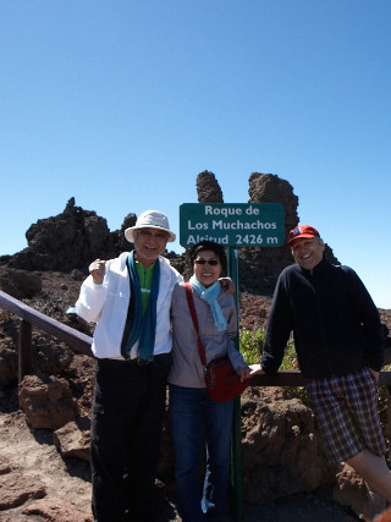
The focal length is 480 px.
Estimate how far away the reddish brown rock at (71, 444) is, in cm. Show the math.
Edge pixels: (71, 421), (71, 458)
Physical size ~ 26.4 cm
Size in pixels = 458 - 421 = 37 px
Depth = focal length * physical size / size in pixels = 480 * 26.4 / 37 = 342.5 cm
